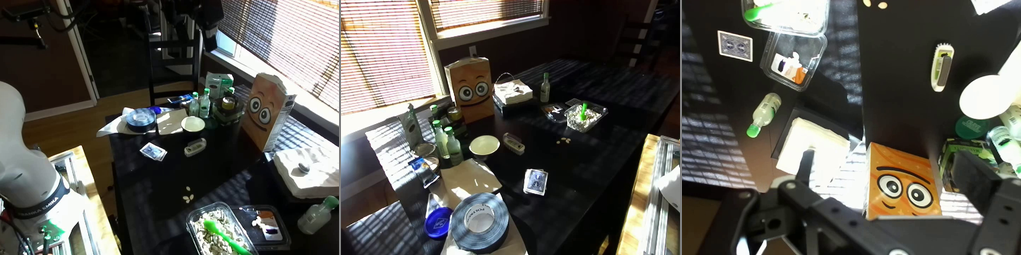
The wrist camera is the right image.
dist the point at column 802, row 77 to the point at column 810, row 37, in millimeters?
I get 112 millimeters.
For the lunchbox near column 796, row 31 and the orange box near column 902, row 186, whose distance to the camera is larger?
The orange box is the more distant one.
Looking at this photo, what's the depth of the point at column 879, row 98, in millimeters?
Roughly 723 millimeters.
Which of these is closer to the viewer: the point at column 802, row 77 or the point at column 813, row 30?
I'd say the point at column 813, row 30.
